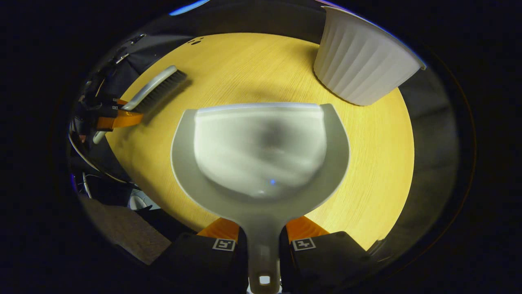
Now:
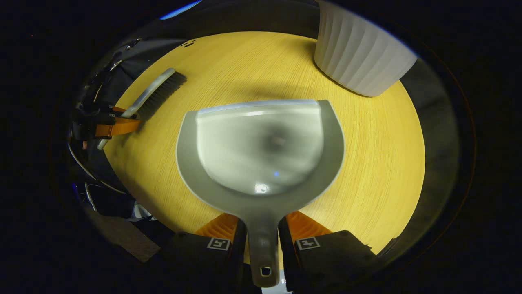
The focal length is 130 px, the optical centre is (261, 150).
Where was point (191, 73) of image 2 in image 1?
[198, 71]
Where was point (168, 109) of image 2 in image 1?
[176, 105]
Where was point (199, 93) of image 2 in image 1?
[205, 93]
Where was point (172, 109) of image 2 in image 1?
[180, 105]
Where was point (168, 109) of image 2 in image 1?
[175, 105]
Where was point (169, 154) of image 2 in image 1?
hidden
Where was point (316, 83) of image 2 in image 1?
[313, 89]
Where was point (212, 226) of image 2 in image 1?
on the gripper
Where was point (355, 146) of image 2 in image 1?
hidden
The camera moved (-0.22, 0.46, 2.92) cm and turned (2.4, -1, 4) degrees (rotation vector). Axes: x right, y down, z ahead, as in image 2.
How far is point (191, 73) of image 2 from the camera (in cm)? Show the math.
In image 1: (198, 71)
Lens distortion: too large to triangulate
Depth ≈ 21.3 cm
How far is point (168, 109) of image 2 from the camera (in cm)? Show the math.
In image 1: (175, 105)
Lens distortion: too large to triangulate
Depth ≈ 18.6 cm
